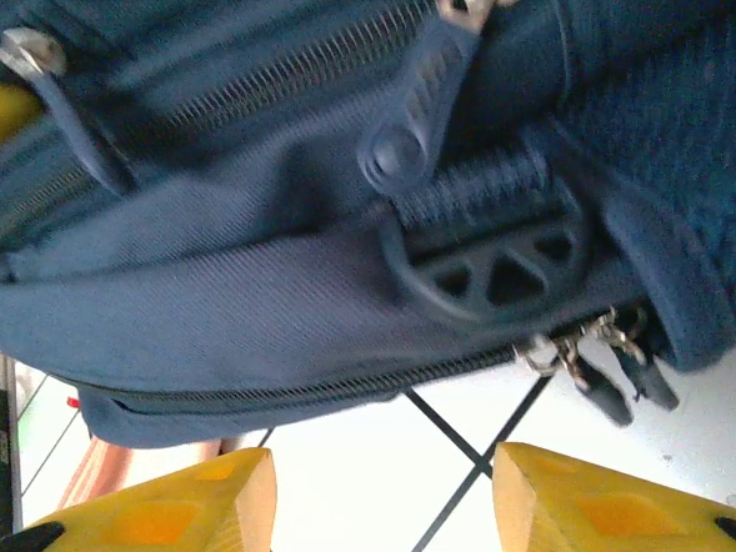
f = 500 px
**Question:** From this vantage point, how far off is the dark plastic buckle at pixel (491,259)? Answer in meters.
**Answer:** 0.084 m

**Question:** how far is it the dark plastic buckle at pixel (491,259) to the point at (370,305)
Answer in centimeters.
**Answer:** 2.4 cm

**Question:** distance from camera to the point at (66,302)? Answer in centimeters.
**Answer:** 12.0 cm

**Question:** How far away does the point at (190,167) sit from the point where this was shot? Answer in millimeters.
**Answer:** 108 mm

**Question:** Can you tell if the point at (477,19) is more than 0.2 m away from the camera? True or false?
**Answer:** false

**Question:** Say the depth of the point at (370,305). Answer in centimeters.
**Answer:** 9.3 cm

